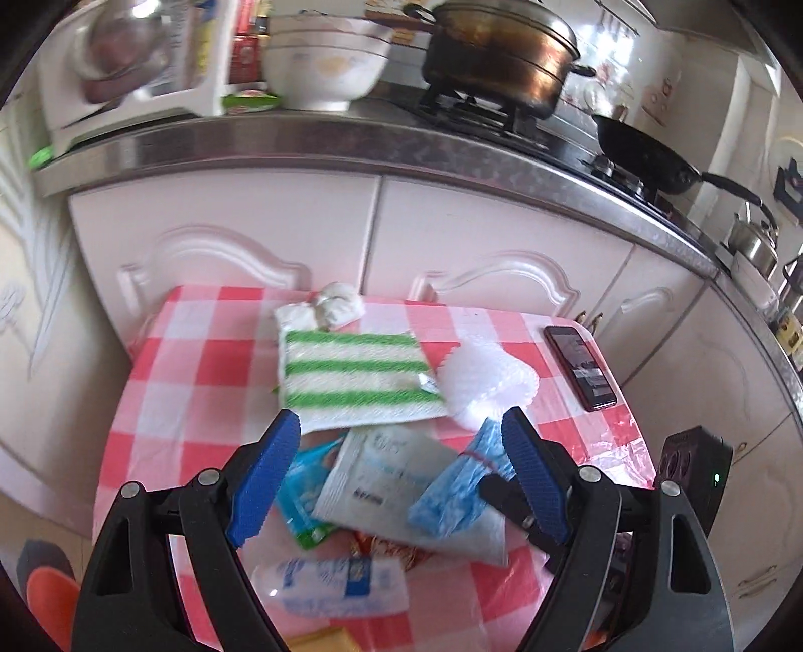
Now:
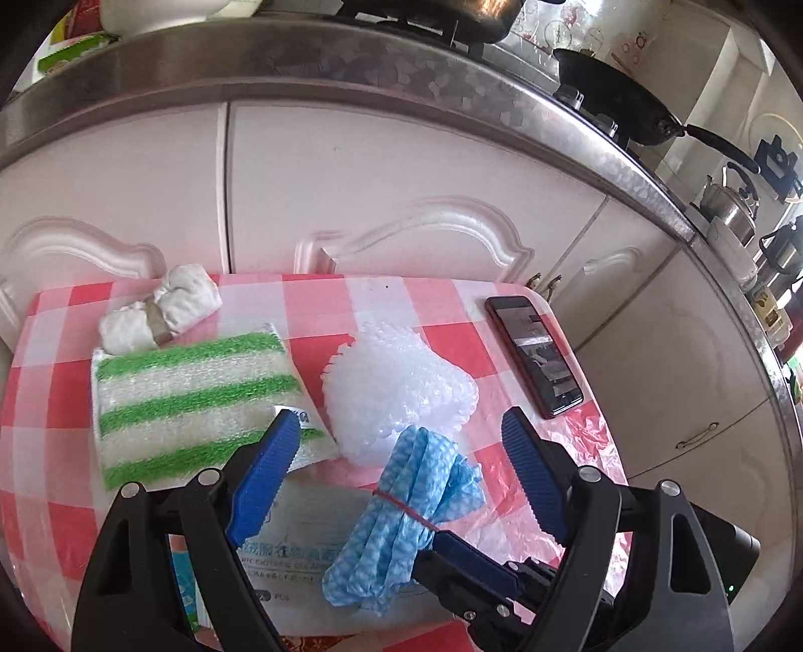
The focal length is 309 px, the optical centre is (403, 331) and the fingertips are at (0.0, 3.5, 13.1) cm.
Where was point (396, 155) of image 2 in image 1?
[485, 221]
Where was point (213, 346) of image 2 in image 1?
[374, 337]
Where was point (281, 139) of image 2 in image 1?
[414, 206]
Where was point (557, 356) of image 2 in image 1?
[597, 369]
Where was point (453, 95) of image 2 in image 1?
[524, 184]
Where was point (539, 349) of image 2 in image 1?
[583, 363]
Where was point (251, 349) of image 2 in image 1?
[400, 343]
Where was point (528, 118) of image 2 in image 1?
[570, 195]
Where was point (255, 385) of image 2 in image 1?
[403, 364]
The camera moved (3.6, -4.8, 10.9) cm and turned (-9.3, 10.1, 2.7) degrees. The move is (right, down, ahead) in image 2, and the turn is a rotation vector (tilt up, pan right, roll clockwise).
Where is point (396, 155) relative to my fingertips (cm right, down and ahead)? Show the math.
Match in image 1: (485, 221)
Lens distortion: too large to triangulate
Depth by eye: about 20.9 cm
Right of the camera: about -0.6 cm
Down from the camera: about -13.5 cm
From the fingertips = (right, down, depth) - fingertips = (-0.6, -13.5, 20.9) - (0.0, 3.5, 13.1) = (-0.6, -17.0, 7.8) cm
Would closing now pinch that exact spot? no
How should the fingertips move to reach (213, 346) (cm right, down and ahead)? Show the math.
Match in image 1: (374, 337)
Lens distortion: too large to triangulate
Depth by eye: about 15.8 cm
Right of the camera: about -11.3 cm
Down from the camera: about 0.9 cm
From the fingertips = (right, down, depth) - fingertips = (-11.3, 0.9, 15.8) - (0.0, 3.5, 13.1) = (-11.3, -2.6, 2.7) cm
Would closing now pinch that exact spot? no
